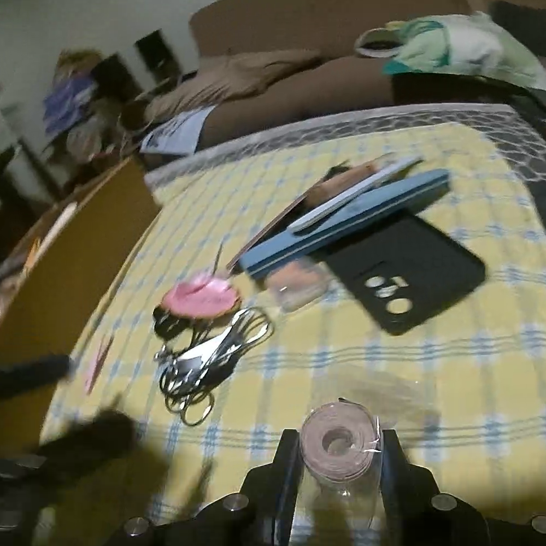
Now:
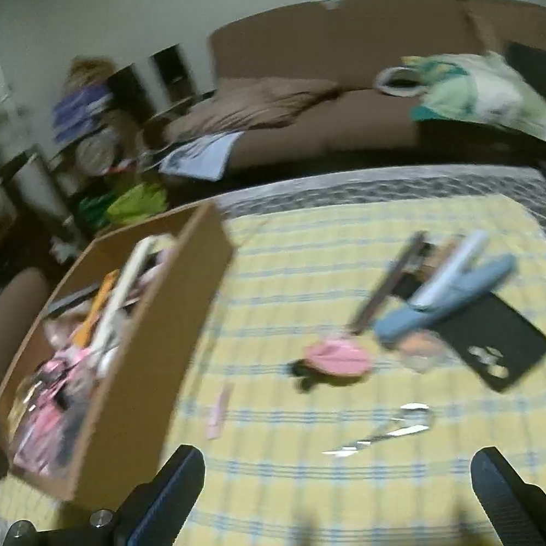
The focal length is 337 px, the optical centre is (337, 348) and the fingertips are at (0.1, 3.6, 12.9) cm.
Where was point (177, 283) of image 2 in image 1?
[76, 240]
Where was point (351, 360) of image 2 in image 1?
[213, 300]
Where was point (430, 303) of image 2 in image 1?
[311, 223]
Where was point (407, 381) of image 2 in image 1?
[270, 322]
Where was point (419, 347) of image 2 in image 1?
[291, 279]
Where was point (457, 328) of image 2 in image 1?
[350, 254]
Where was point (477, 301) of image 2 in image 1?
[384, 222]
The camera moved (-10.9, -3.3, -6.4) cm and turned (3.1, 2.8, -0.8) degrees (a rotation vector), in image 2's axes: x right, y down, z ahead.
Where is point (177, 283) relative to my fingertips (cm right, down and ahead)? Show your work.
Same point in image 1: (76, 240)
Lens distortion: too large to triangulate
Estimated depth ≈ 29.9 cm
Right of the camera ≈ -15.7 cm
Down from the camera ≈ -6.4 cm
Offset = (right, down, depth) − fingertips = (-15.7, -6.4, 29.9) − (0.1, 3.6, 12.9) = (-15.8, -10.0, 17.0) cm
Between the fingers? no
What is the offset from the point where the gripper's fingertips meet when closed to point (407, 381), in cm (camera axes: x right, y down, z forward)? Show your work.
Same point in image 1: (270, 322)
Lens distortion: small
With the camera's turn undone = (270, 322) rotated by (-3.1, -2.8, 0.8) degrees = (253, 339)
Parallax in x = 253 − 407 = -154 px
Pixels from centre = 253 − 337 = -84 px
Depth = (focal length × move right − pixels from centre × move ahead) ÷ parallax = (337 × (-10.9) − (-84) × (-6.4)) ÷ (-154) = (-3673.3 − 537.6) ÷ (-154) = -4210.9 ÷ (-154) = 27.3 cm
Right of the camera = (x − centre x) × depth ÷ focal length = (407 − 337) × 27.3 ÷ 337 = 5.7 cm
Down from the camera = (y − centre y) × depth ÷ focal length = (381 − 348) × 27.3 ÷ 337 = 2.7 cm
Offset = (right, down, depth) − fingertips = (5.7, 2.7, 27.3) − (0.1, 3.6, 12.9) = (5.6, -0.9, 14.4) cm
Between the fingers? no
